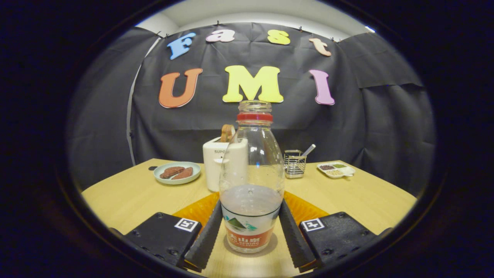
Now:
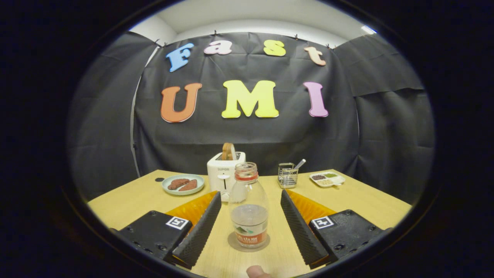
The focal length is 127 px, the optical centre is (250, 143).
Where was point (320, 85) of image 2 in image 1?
[326, 74]
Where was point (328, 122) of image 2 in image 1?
[334, 112]
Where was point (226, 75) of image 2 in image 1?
[228, 61]
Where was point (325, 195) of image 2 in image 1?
[335, 187]
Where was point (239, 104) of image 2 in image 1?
[241, 88]
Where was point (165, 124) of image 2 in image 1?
[163, 110]
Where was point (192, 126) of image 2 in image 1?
[190, 111]
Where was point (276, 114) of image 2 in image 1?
[281, 99]
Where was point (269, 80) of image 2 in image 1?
[273, 66]
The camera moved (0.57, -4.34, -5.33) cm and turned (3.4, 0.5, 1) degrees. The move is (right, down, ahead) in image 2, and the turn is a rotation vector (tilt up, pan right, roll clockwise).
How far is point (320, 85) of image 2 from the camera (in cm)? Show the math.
In image 1: (326, 74)
Lens distortion: too large to triangulate
Depth ~ 74.2 cm
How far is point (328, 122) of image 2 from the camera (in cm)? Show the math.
In image 1: (334, 112)
Lens distortion: too large to triangulate
Depth ~ 75.0 cm
